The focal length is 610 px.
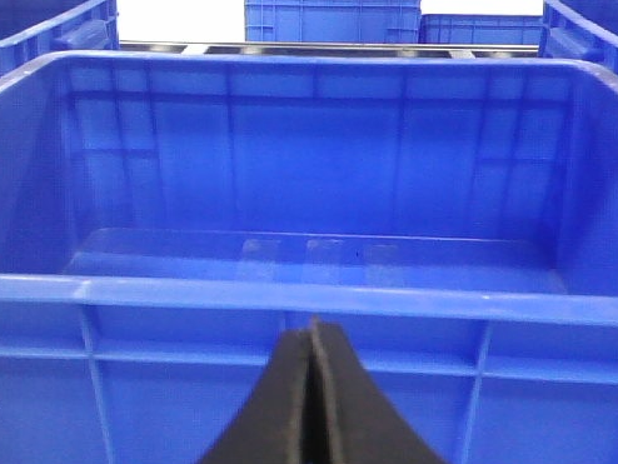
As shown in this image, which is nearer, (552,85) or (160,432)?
(160,432)

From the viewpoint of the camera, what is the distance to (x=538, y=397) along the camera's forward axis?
22.6 cm

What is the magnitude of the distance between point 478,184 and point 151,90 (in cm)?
28.1

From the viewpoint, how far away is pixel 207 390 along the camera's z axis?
9.18 inches

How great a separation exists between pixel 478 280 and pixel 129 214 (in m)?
0.306

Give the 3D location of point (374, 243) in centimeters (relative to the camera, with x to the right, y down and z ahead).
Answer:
(5.8, 1.0, 54.2)

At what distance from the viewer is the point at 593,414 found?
0.229 meters

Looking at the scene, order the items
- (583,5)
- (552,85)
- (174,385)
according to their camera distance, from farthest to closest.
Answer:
(583,5), (552,85), (174,385)

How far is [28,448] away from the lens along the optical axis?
0.250 metres

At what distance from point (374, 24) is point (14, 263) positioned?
1.245 m

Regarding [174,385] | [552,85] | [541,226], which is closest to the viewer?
[174,385]

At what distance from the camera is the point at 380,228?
0.546 m

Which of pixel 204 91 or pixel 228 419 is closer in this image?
pixel 228 419

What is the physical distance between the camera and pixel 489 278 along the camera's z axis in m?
0.501

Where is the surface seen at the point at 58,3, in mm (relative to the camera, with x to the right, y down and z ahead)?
(-325, -296, 786)

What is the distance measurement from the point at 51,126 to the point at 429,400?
37.5 centimetres

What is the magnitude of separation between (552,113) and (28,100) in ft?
1.298

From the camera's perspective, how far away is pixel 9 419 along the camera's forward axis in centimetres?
24.3

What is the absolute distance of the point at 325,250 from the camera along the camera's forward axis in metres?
0.532

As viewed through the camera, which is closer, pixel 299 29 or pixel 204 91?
pixel 204 91

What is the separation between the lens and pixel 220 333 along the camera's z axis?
220mm

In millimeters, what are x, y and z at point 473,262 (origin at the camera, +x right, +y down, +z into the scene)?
(137, 25, 519)

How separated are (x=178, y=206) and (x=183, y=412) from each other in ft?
1.073
